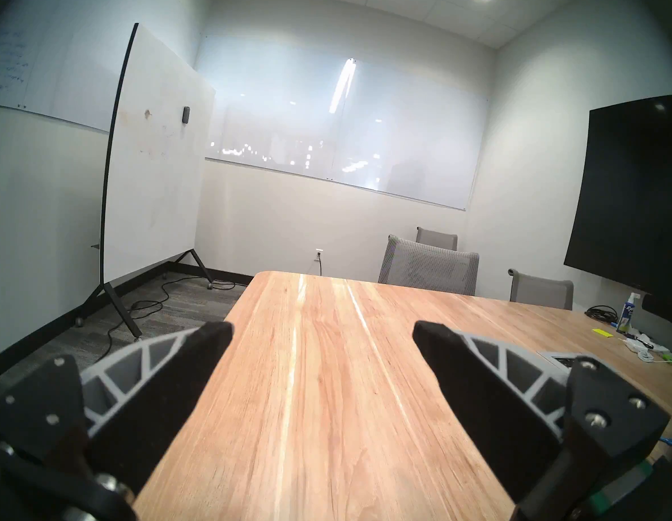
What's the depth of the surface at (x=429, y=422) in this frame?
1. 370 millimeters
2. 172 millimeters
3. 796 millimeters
1
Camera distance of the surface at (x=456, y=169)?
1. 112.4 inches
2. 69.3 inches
1
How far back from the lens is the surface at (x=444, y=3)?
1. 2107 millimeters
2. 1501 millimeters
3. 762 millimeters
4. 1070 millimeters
1
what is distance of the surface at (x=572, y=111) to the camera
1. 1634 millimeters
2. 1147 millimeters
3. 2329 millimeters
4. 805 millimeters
1
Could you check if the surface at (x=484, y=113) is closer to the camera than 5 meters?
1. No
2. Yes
2
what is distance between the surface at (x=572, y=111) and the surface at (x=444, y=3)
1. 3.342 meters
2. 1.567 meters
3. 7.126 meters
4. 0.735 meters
2
